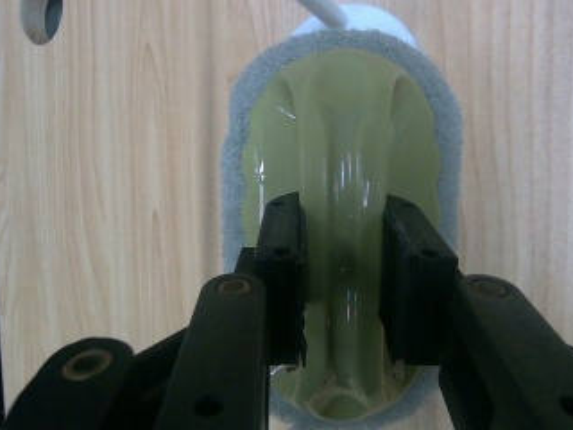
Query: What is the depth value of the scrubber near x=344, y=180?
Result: approximately 9.3cm
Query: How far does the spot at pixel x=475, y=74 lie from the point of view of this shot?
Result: approximately 14.5cm
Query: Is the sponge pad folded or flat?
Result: Flat
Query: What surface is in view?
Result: Light wood-grain surface
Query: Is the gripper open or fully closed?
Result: Partly open, around a green handle
